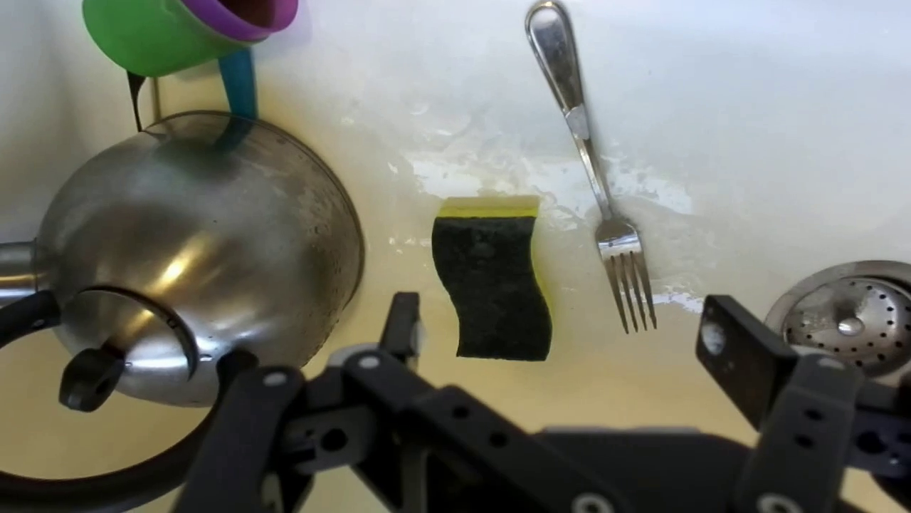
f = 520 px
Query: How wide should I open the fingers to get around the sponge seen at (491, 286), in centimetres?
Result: 6.5 centimetres
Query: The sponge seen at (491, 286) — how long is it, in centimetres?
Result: 12.1 centimetres
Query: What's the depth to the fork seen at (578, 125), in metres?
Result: 0.311 metres
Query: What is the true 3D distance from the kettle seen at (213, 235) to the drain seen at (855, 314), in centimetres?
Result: 40.4 centimetres
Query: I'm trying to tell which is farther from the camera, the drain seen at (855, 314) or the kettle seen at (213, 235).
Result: The drain
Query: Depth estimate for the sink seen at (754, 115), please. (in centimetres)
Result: 29.1 centimetres
